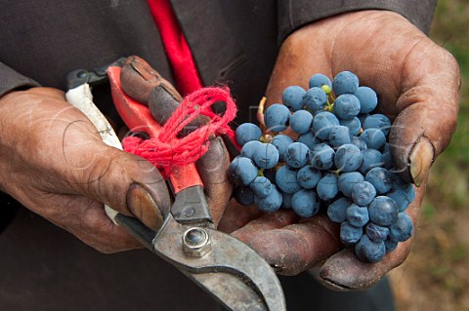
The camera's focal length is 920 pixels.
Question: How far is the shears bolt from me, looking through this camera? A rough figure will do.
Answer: Roughly 44 centimeters

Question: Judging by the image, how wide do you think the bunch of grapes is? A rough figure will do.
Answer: Roughly 8 centimeters

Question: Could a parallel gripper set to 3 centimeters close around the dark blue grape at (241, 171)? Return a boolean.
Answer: True

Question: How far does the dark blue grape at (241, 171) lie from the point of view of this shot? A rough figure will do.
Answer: Roughly 48 centimeters

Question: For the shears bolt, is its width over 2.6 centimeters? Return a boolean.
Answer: False

